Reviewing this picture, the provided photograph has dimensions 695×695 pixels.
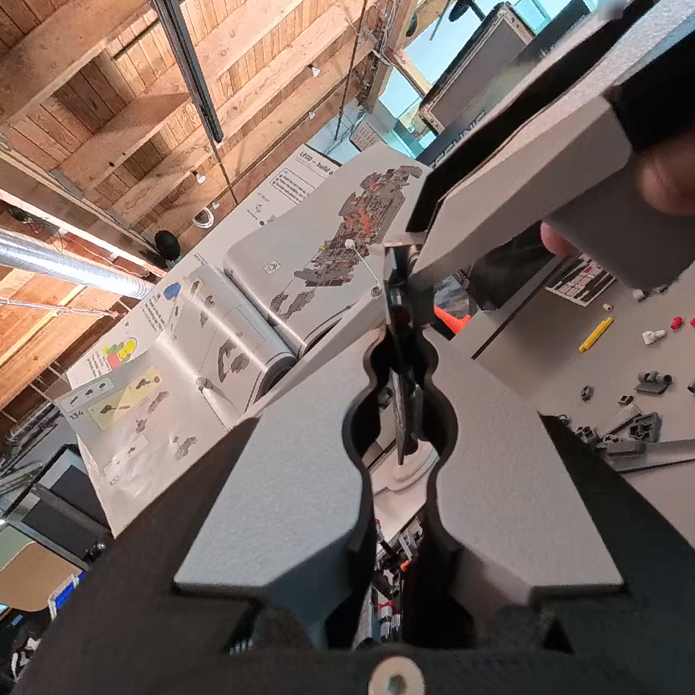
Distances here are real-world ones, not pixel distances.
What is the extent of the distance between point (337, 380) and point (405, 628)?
0.234 metres

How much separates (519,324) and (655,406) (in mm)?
324

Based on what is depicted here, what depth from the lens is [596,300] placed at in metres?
0.466

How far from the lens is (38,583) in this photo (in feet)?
6.229

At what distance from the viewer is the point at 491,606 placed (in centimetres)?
6.3

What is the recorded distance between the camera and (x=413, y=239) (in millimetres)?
142

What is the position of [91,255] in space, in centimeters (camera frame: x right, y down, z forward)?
(-253.5, -90.6, 500.8)

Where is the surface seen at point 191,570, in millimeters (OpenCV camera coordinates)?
(-22, 33, 66)

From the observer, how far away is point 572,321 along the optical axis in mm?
475

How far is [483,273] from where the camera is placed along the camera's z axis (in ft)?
2.335

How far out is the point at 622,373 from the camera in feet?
1.099

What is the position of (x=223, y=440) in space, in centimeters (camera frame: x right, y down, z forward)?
(-2.4, 1.9, 9.2)

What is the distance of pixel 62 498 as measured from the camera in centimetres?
82.5

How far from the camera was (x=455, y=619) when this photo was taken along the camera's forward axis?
0.765ft
